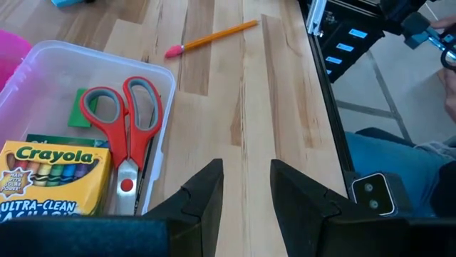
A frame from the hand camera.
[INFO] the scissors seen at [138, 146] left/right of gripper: Left.
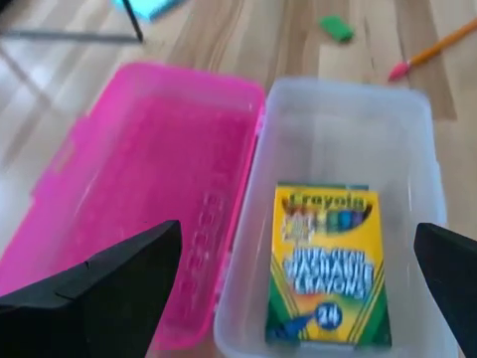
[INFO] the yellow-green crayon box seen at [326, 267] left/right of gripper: Right.
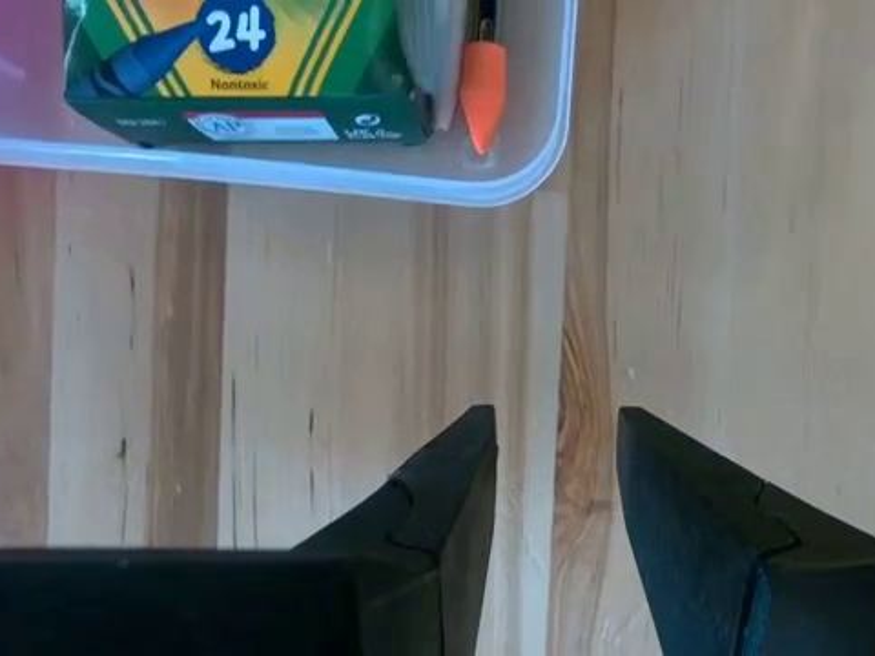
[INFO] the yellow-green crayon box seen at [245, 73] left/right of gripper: Left.
